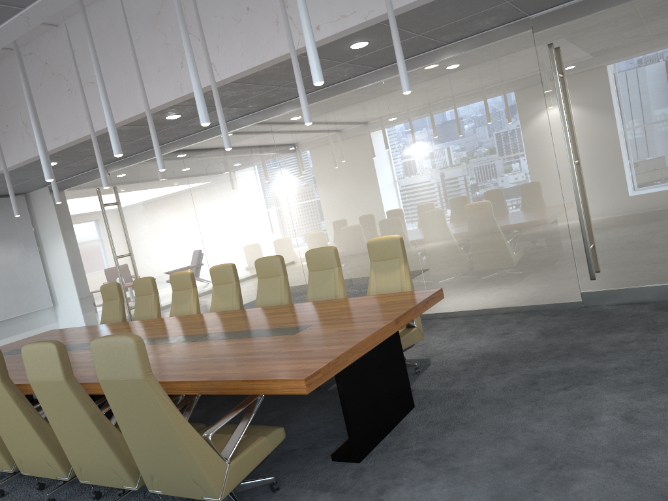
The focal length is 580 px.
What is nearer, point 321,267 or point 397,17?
point 397,17

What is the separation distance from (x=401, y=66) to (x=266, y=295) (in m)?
3.51

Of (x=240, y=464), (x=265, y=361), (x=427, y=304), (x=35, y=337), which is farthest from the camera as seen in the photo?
(x=35, y=337)

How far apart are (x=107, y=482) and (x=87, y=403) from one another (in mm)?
682

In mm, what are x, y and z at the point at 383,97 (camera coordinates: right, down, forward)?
(669, -2078, 7858)

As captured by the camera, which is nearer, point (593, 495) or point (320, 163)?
point (593, 495)

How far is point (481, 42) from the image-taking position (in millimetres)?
7029

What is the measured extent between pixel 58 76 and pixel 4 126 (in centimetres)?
161

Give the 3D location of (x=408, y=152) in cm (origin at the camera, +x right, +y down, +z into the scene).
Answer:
(100, -132, 782)

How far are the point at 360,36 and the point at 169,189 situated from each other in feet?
18.0

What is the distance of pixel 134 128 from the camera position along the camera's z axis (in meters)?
8.21

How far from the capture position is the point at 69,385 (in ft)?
12.3

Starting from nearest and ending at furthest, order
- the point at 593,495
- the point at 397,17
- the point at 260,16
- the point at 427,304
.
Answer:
1. the point at 593,495
2. the point at 427,304
3. the point at 397,17
4. the point at 260,16

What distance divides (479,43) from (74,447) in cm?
609

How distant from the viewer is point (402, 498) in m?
3.62

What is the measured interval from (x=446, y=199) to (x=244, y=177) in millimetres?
3433

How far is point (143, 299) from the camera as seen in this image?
8.49m

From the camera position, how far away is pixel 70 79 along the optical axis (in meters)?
7.85

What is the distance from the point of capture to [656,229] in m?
6.48

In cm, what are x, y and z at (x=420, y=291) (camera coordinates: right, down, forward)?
(81, 39, 543)

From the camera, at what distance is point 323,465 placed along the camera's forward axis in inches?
170

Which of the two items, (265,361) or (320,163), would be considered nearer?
(265,361)

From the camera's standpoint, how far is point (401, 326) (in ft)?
15.2
